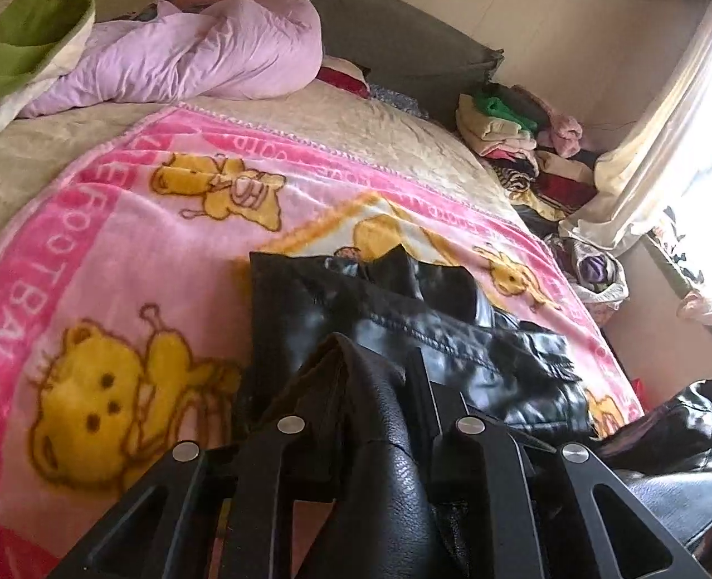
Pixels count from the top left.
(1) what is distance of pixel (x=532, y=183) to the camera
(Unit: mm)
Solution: 1617
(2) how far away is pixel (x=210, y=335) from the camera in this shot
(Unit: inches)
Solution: 11
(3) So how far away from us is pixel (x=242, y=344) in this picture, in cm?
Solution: 30
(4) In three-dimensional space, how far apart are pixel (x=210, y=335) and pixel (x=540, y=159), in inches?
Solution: 73
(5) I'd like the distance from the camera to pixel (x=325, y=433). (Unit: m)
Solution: 0.08
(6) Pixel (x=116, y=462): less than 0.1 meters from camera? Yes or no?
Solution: No.
